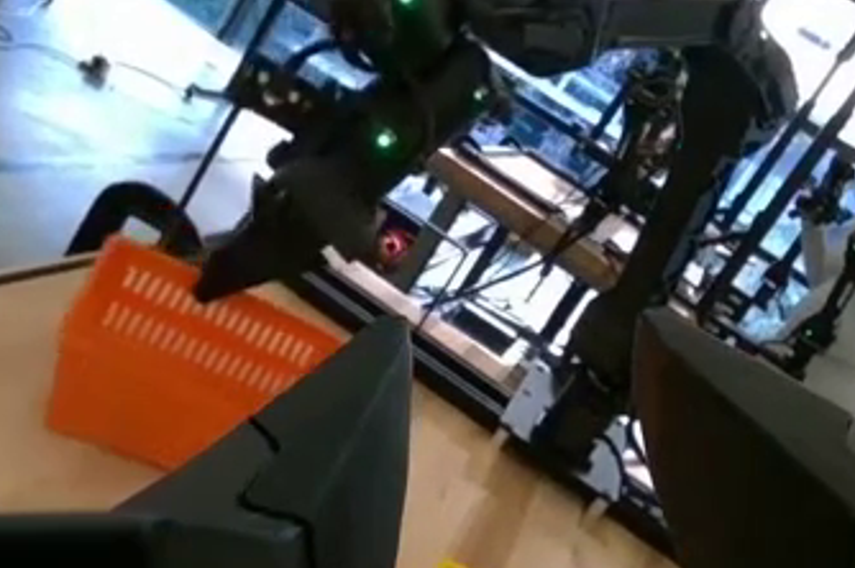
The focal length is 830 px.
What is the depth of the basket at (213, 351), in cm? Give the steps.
True size ≈ 9.4 cm
Opposite edges: (141, 460), (215, 302)
Apparent size = √((215 - 141)² + (460 - 302)²) = 174 px
Depth = focal length × true size / apparent size = 830 × 9.4 / 174 = 44.8 cm
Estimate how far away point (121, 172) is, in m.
3.134
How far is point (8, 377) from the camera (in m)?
0.417
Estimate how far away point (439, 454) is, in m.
0.693
